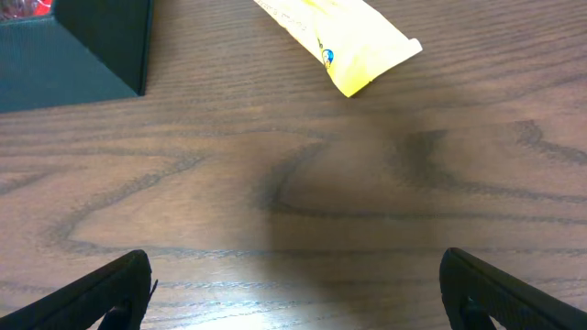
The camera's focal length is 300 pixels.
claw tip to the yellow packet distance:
15.1 cm
